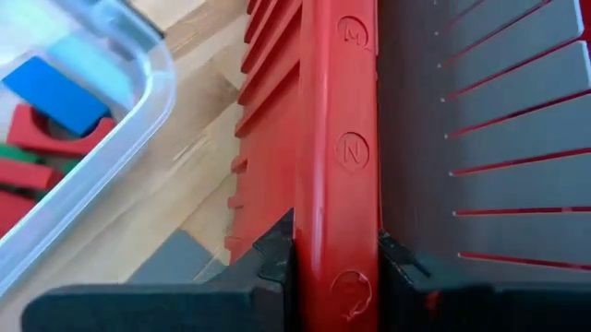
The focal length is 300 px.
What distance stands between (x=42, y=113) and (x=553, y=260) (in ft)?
1.168

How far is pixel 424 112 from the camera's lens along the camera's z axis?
9.33 inches

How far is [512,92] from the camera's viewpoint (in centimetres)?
18.4

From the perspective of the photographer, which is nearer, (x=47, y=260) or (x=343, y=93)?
(x=343, y=93)

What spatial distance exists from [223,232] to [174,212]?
0.047m

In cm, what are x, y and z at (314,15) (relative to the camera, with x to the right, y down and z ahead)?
(0.5, -4.5, 8.6)

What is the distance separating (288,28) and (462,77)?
0.478 feet

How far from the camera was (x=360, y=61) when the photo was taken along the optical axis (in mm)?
85

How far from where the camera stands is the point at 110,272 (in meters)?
0.244

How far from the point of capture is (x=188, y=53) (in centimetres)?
29.2

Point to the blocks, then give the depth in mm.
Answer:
[46, 120], 235 mm

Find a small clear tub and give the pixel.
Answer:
(138, 110)

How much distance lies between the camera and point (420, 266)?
65mm

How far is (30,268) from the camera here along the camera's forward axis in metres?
0.226

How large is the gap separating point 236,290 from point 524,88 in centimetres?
21.1

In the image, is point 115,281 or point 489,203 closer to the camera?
point 489,203

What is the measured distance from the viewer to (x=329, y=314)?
70 mm

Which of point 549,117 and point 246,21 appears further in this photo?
point 246,21

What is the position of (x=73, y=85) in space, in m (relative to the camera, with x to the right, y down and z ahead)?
(-0.178, -0.067, 0.234)
